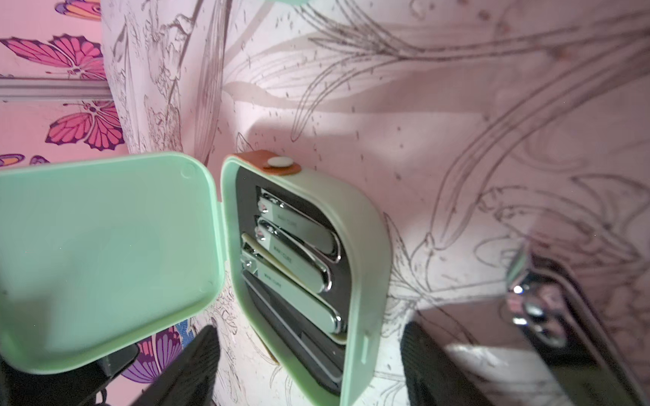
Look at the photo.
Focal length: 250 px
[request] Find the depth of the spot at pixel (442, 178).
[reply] About 3 inches.
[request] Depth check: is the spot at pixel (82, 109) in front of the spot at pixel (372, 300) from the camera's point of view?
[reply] No.
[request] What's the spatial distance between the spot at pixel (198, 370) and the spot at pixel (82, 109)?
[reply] ~31 inches
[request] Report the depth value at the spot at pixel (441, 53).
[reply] 3 inches from the camera.
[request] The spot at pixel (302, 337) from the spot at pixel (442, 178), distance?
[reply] About 4 inches, straight-line.
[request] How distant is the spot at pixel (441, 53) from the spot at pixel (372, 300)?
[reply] It comes to 3 inches.
